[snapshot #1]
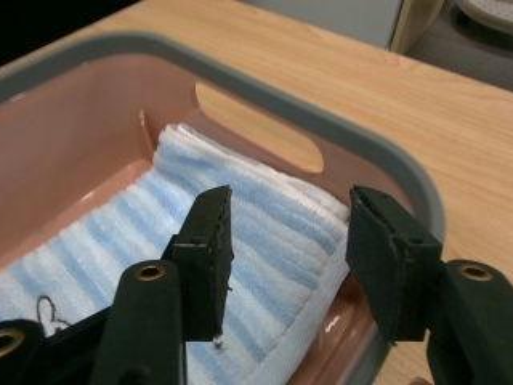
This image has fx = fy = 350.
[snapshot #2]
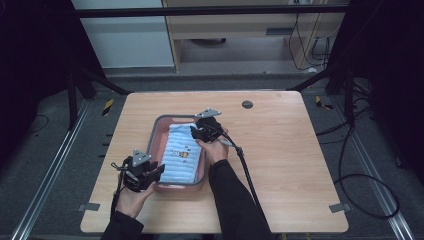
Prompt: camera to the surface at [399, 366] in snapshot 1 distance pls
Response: It's 16.0 centimetres away.

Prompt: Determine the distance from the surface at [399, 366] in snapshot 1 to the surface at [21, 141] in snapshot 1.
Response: Straight line: 21.5 centimetres.

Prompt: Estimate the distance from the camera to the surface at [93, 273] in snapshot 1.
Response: 18.8 centimetres from the camera.

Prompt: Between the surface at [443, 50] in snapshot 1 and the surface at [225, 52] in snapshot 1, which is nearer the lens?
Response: I'd say the surface at [225, 52] in snapshot 1.

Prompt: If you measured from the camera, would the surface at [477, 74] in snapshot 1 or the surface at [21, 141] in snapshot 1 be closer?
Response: The surface at [21, 141] in snapshot 1 is closest.

